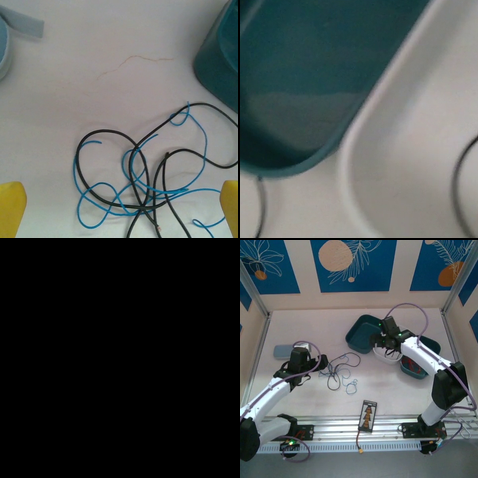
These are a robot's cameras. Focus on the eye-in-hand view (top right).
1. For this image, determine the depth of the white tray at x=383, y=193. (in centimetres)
23.4 centimetres
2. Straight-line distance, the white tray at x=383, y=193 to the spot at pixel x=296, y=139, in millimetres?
82 millimetres
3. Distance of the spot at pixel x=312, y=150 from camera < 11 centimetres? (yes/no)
no
